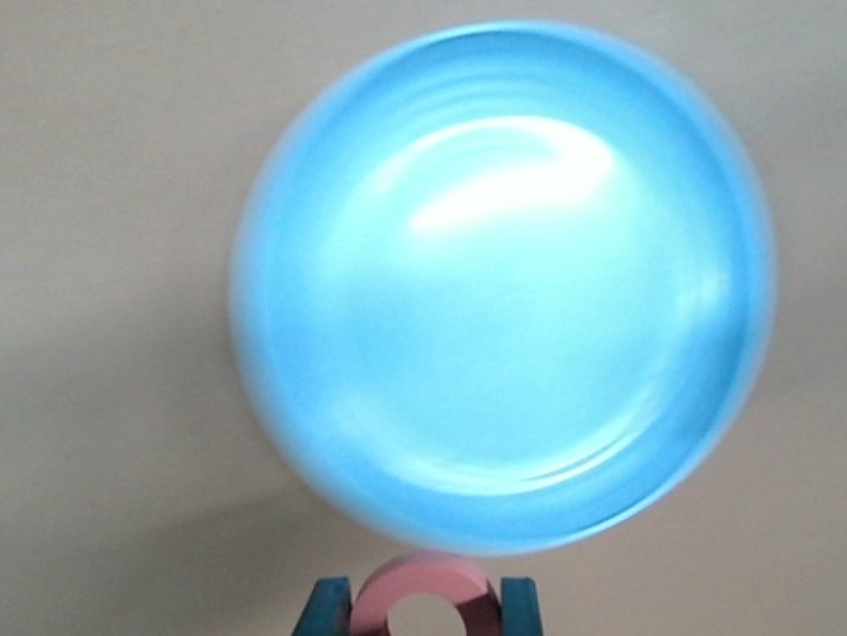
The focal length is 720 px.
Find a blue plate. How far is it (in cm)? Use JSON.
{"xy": [502, 276], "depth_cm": 28.5}
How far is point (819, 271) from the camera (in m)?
0.309
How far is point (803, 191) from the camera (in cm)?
30.2
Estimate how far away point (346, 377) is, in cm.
28.1
